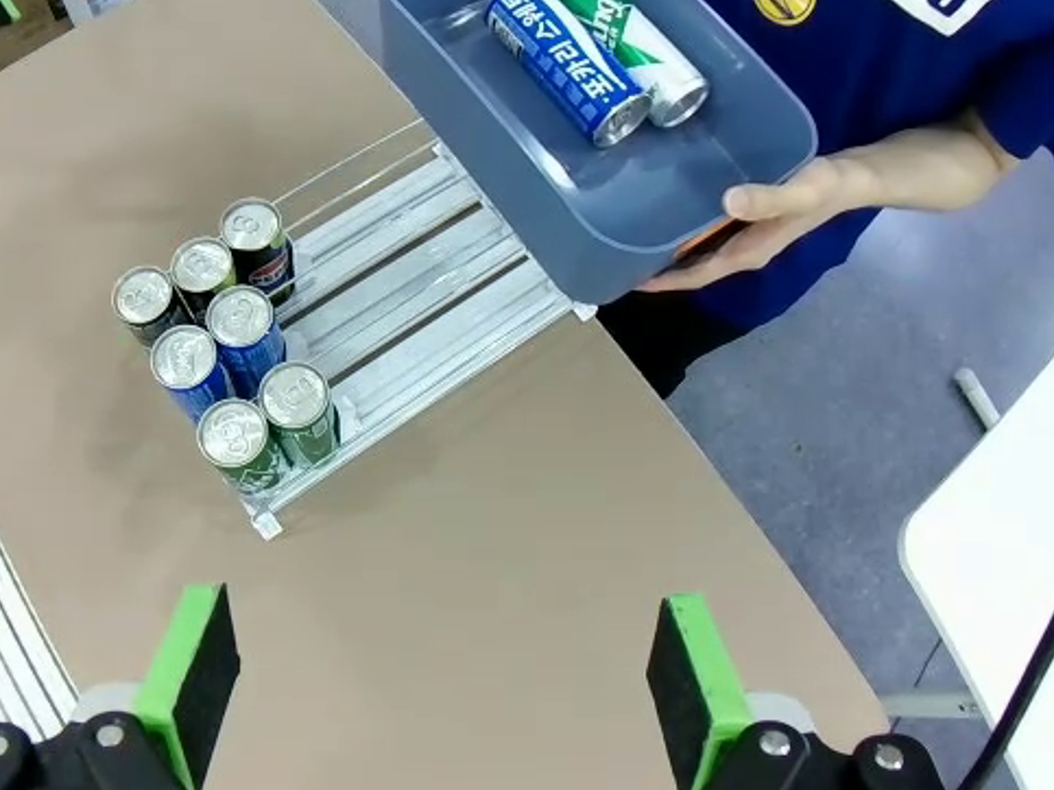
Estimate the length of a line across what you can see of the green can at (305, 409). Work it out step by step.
Physical size ≈ 4.6 cm
Edge pixels: (273, 426), (329, 398)
Size in the image = √((329 - 273)² + (426 - 398)²) = 63 px
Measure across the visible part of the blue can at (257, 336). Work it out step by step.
Physical size ≈ 5.0 cm
Edge pixels: (218, 351), (280, 329)
Size in the image = √((280 - 218)² + (351 - 329)²) = 66 px
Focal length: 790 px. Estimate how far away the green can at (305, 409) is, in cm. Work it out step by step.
Depth = focal length × physical size / size in the image = 790 × 4.6 / 63 = 57.7 cm
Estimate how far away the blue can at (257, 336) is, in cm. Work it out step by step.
Depth = focal length × physical size / size in the image = 790 × 5.0 / 66 = 59.8 cm
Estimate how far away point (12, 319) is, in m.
0.73
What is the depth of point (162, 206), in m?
0.78
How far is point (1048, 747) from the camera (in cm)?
62.0
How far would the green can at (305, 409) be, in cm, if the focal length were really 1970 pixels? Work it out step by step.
Depth = focal length × physical size / size in the image = 1970 × 4.6 / 63 = 143.8 cm
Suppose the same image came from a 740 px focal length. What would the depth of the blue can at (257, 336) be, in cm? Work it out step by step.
Depth = focal length × physical size / size in the image = 740 × 5.0 / 66 = 56.1 cm
